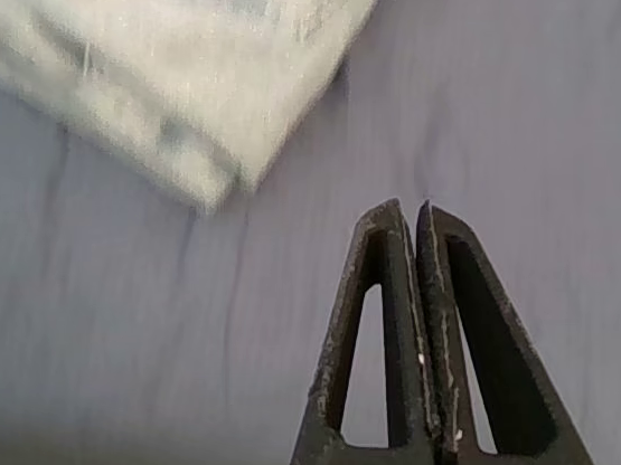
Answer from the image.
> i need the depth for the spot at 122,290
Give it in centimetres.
37.5 centimetres.
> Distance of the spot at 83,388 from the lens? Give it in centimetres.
37.0 centimetres.
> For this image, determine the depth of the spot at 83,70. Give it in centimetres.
36.7 centimetres.
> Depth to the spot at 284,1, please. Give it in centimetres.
37.0 centimetres.
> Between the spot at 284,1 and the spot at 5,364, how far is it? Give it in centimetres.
23.3 centimetres.
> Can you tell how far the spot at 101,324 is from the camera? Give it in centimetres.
37.2 centimetres.
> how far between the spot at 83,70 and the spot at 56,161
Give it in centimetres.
5.4 centimetres.
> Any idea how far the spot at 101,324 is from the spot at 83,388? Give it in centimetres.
3.3 centimetres.
